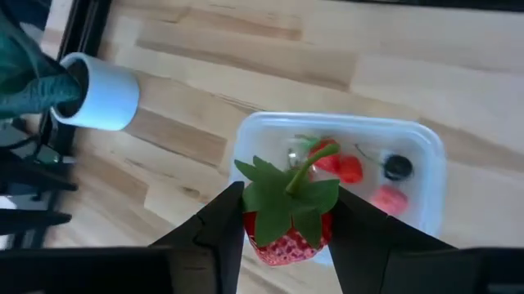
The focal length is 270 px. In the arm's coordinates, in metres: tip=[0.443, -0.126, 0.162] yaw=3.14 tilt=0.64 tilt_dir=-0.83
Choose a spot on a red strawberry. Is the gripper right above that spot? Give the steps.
Red strawberry: at (350, 171)
Where the gripper would land: (288, 195)
Offset right in the image ≈ -0.001 m
Offset up in the image ≈ 0.013 m
Image right, in the arm's axes = (cos(yaw), sin(yaw)) = (cos(3.14), sin(3.14)) = (-1.000, 0.002)
Image up, in the arm's axes = (-sin(yaw), cos(yaw)) = (-0.002, -1.000)
Move = offset right × image right + offset up × image up = -0.001 × (-1.000, 0.002) + 0.013 × (-0.002, -1.000) = (0.001, -0.013) m
Target = tip + move = (0.443, -0.126) + (0.001, -0.013) = (0.444, -0.139) m
Length of the move = √(0.001² + (-0.013)²) = 0.013 m
Lined up (within 0.02 m)? 0.013 < 0.02, so yes
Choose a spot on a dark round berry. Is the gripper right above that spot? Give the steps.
Dark round berry: at (397, 166)
Where the gripper would land: (288, 195)
Offset right in the image ≈ 0.040 m
Offset up in the image ≈ 0.017 m
Image right, in the arm's axes = (cos(yaw), sin(yaw)) = (cos(3.14), sin(3.14)) = (-1.000, 0.002)
Image up, in the arm's axes = (-sin(yaw), cos(yaw)) = (-0.002, -1.000)
Move = offset right × image right + offset up × image up = 0.040 × (-1.000, 0.002) + 0.017 × (-0.002, -1.000) = (-0.040, -0.017) m
Target = tip + move = (0.443, -0.126) + (-0.040, -0.017) = (0.403, -0.143) m
Length of the move = √((-0.040)² + (-0.017)²) = 0.043 m
Lined up (within 0.02 m)? 0.043 ≥ 0.02, so no
